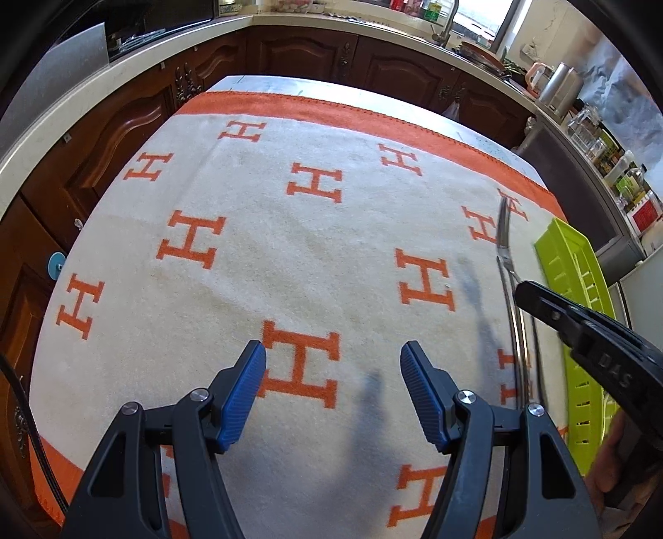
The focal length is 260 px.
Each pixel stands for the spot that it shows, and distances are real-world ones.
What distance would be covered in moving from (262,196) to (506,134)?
108.1 centimetres

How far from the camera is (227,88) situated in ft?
0.958

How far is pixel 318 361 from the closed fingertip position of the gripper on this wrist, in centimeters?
1.6

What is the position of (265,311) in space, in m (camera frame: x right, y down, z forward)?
(-0.038, 0.018, 0.149)

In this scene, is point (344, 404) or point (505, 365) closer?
point (344, 404)

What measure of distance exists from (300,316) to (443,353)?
0.099 metres

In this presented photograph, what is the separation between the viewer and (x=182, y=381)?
12.0 centimetres

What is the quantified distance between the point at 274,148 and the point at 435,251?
0.177 metres

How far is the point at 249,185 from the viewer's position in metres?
0.193

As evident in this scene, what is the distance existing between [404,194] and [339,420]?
195 millimetres

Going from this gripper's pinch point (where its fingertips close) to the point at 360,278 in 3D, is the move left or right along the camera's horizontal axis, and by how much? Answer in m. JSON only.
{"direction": "right", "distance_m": 0.021}

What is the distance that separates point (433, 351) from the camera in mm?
156

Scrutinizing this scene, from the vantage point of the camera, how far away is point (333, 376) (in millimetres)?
138

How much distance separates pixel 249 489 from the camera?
0.324ft

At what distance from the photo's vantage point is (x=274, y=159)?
21.2cm

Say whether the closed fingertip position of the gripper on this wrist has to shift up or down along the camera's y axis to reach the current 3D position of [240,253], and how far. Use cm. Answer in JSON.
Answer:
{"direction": "up", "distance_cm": 5.4}

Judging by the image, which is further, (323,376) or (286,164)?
(286,164)

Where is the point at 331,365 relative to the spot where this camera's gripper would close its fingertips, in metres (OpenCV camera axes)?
(0.001, 0.013, 0.011)

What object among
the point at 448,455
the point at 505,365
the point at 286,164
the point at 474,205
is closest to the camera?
the point at 448,455

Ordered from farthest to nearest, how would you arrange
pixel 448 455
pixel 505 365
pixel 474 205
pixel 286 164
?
pixel 474 205 > pixel 286 164 > pixel 505 365 > pixel 448 455

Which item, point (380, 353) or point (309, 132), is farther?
point (309, 132)

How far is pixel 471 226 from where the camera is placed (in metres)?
0.222

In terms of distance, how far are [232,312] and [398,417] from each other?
0.387 feet

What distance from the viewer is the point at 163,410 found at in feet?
0.222

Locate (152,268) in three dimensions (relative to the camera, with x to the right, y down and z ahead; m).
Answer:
(-0.123, -0.009, 0.145)

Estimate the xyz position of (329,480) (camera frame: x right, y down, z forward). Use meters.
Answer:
(0.000, 0.110, 0.109)

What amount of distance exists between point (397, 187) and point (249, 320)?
6.97 inches
